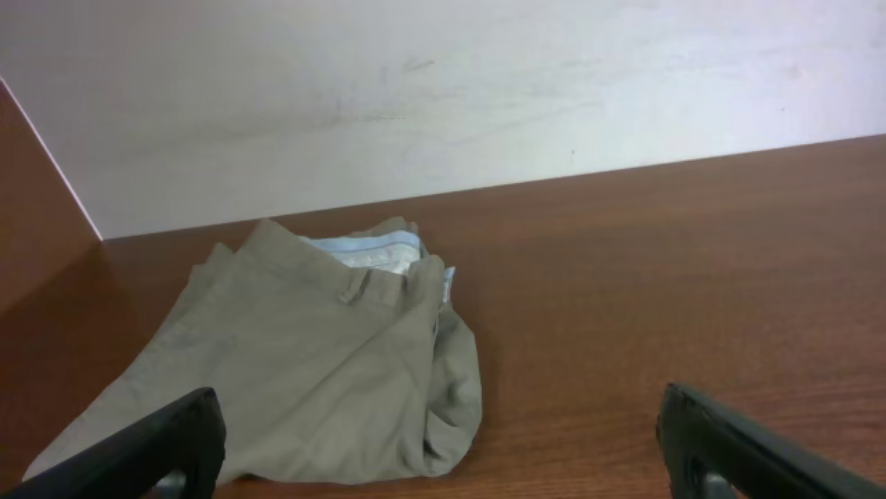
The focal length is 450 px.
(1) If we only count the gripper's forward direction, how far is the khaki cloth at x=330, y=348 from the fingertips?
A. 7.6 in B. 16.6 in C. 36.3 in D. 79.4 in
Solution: A
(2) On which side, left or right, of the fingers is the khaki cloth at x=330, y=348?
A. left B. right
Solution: A
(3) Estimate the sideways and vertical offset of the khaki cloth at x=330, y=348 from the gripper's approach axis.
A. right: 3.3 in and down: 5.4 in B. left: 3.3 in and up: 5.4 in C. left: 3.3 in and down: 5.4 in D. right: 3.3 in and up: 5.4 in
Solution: C
